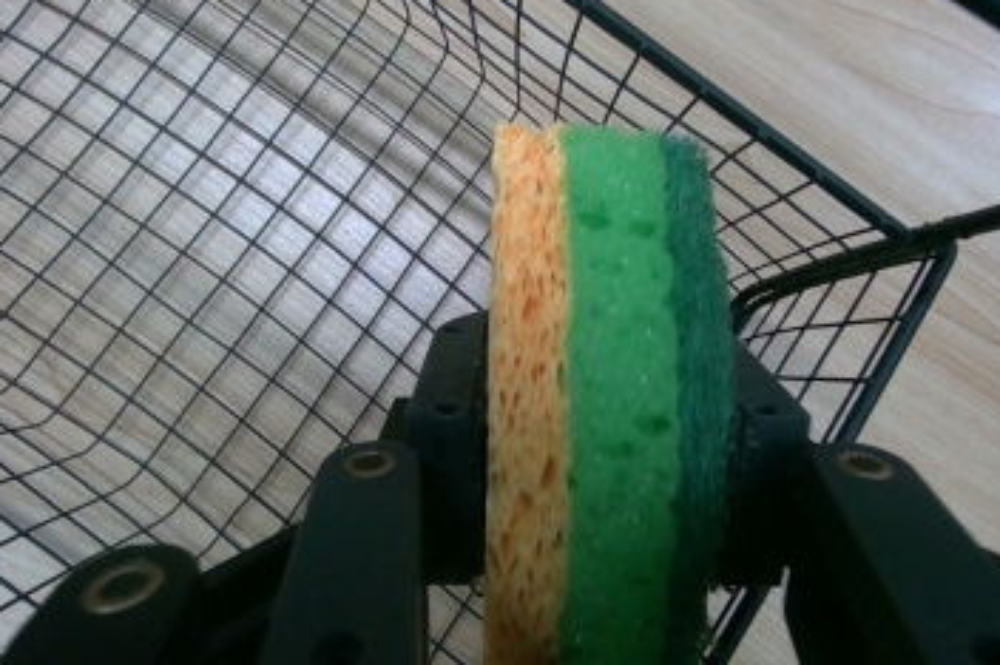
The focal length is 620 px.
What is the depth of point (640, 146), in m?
0.07
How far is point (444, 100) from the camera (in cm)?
17.9
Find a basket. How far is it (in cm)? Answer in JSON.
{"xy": [208, 146], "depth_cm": 17.1}
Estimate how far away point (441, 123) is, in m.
0.18
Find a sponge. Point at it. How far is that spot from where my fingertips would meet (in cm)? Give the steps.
Where the fingertips would meet: at (573, 359), depth ≈ 11.2 cm
Sponge: at (612, 402), depth ≈ 6.4 cm
Ahead = object depth − fingertip depth = 6.4 − 11.2 = -4.8 cm
Right of the fingertips ≈ 0.0 cm
Down from the fingertips ≈ 0.2 cm
Straight-line distance = √(ahead² + right² + down²) = √((-4.8)² + 0.0² + 0.2²) = 4.8 cm
